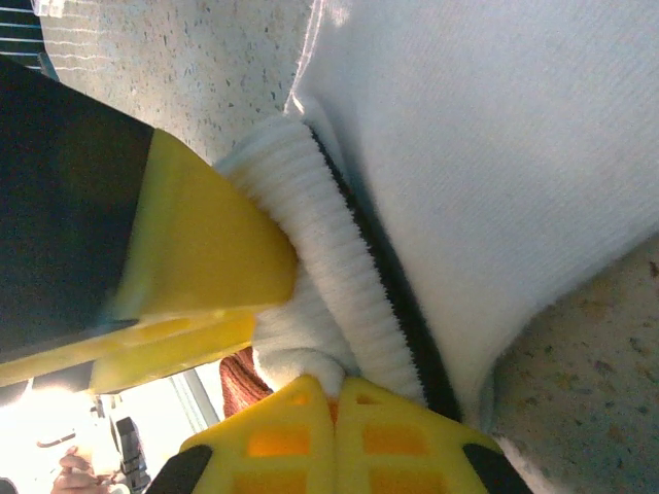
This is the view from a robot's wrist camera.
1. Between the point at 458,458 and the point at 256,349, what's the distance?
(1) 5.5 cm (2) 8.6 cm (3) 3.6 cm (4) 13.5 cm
1
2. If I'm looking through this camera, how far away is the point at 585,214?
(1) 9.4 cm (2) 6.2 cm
2
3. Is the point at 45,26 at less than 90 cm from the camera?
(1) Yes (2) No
1
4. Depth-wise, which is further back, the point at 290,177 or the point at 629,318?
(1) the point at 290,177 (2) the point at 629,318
1
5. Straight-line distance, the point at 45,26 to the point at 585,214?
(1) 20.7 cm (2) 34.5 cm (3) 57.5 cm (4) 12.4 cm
3
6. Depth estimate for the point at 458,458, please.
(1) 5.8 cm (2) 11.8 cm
1
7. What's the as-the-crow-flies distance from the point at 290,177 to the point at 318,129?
1.8 cm
